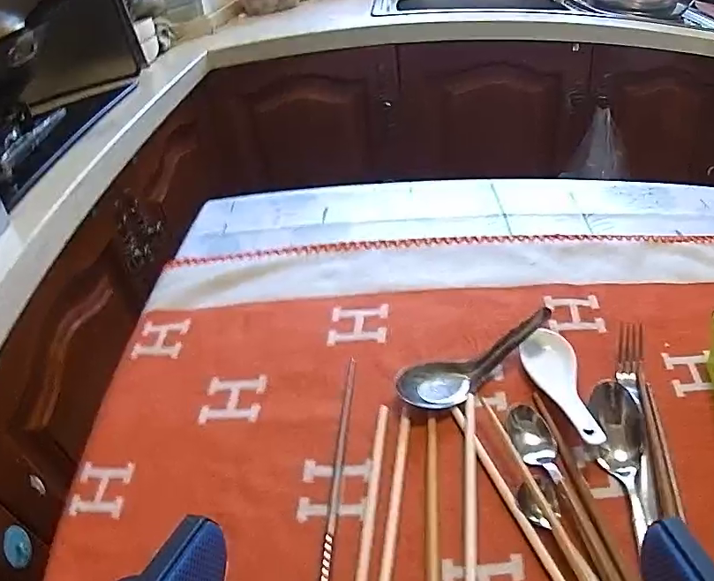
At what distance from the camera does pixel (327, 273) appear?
0.496 m
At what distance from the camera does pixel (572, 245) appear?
0.488 m
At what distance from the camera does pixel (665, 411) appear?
0.329 m
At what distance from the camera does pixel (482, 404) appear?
0.359 m
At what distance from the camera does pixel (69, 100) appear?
0.850 m
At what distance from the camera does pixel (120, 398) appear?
0.405 m
